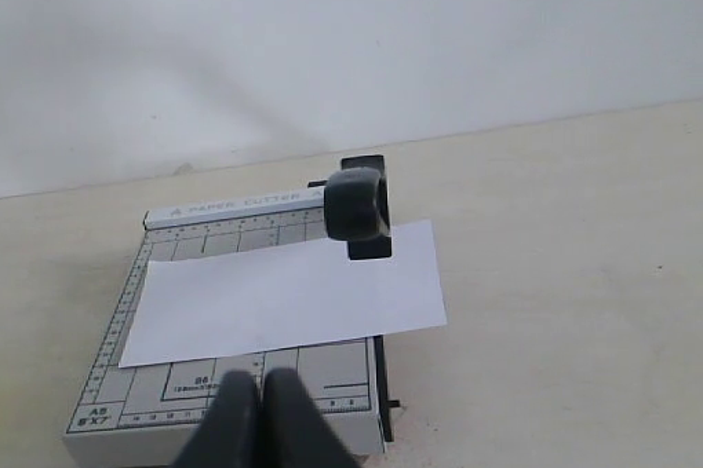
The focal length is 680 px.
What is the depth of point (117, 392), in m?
0.408
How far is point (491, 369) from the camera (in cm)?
40.9
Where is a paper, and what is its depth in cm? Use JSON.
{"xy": [269, 299], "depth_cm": 45.1}
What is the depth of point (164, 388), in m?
0.401
